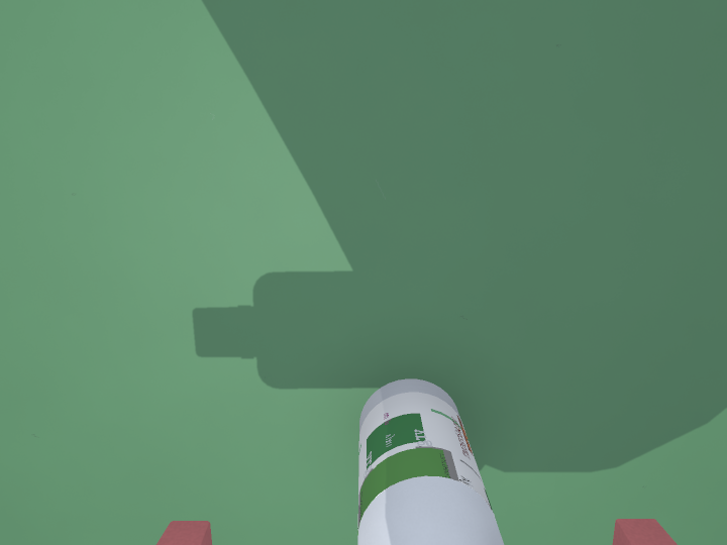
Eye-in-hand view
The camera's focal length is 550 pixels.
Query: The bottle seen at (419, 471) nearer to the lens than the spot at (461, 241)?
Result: yes
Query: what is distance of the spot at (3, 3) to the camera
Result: 23.3 centimetres
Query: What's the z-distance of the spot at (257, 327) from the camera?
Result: 26.8 centimetres
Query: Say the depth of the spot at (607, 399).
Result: 27.8 centimetres
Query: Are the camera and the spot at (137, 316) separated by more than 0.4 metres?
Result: no
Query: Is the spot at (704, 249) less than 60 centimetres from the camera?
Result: yes
